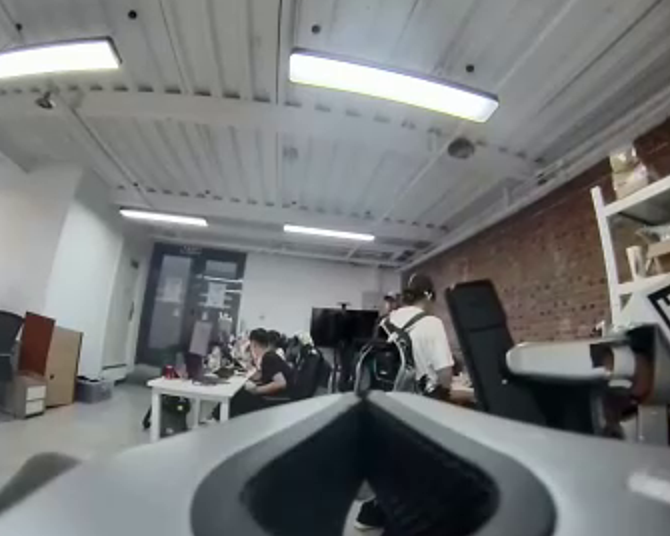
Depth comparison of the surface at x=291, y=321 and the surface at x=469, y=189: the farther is the surface at x=291, y=321.
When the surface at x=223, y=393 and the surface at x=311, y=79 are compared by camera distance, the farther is the surface at x=223, y=393.
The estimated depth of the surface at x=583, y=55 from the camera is 1.32 m.
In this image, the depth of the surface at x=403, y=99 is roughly 1.55 m.
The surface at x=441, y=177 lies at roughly 3.07 m from the camera.
